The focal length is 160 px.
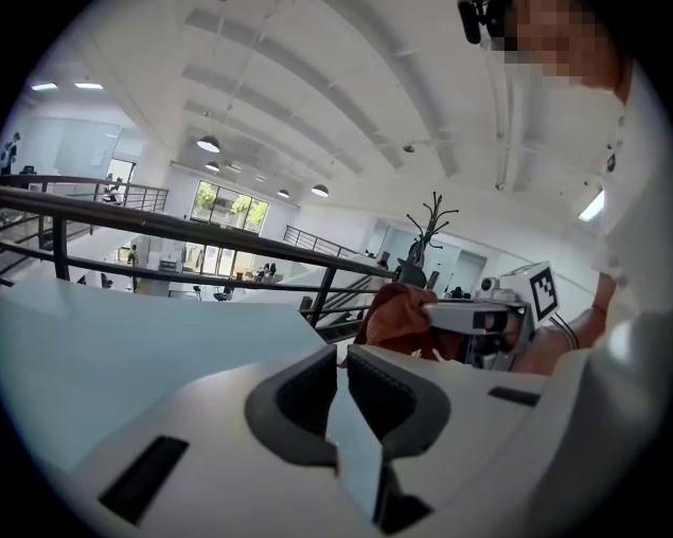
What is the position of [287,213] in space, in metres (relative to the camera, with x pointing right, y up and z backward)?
(-2.309, 2.634, -7.157)

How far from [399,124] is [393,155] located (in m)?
1.109

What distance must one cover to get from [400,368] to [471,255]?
6.122 metres

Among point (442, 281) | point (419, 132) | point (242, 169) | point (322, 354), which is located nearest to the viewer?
point (322, 354)

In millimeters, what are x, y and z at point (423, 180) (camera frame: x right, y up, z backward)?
(2330, 2383, -3646)

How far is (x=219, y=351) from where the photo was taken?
36.2 cm

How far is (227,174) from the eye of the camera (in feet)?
16.800

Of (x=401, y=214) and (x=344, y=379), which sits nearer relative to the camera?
(x=344, y=379)

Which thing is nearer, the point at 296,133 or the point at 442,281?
the point at 296,133

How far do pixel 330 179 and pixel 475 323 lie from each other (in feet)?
22.424

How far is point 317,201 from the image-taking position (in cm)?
632.5

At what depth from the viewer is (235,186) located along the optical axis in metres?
5.616

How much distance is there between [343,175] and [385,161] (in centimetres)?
198.4

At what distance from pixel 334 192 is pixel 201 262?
6.376m

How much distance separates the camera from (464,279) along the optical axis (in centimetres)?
438.1

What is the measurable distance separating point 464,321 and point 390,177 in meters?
5.255

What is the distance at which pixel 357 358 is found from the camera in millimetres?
93

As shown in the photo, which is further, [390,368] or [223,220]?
[223,220]

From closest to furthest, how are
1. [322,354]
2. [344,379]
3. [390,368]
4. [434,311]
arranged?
[390,368] → [322,354] → [434,311] → [344,379]

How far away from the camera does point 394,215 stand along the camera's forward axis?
412.4cm

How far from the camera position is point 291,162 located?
5237mm

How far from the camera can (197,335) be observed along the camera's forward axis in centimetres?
36.7

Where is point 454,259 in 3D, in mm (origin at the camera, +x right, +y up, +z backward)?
(3683, 276, -4332)
